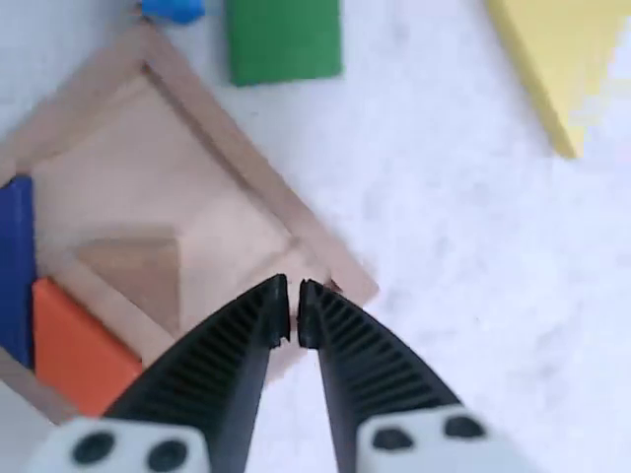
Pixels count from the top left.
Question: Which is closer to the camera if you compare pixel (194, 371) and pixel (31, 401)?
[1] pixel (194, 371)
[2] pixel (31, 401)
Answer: [1]

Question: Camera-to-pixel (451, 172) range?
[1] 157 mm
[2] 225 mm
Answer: [1]

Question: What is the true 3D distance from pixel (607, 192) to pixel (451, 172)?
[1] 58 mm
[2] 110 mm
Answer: [1]

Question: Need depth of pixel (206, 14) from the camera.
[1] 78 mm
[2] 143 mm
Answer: [2]

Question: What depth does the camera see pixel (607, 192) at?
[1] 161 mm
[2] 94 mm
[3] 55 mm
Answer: [1]

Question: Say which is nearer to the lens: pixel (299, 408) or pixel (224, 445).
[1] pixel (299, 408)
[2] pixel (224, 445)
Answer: [2]

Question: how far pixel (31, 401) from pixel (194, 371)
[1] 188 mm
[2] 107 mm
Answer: [2]

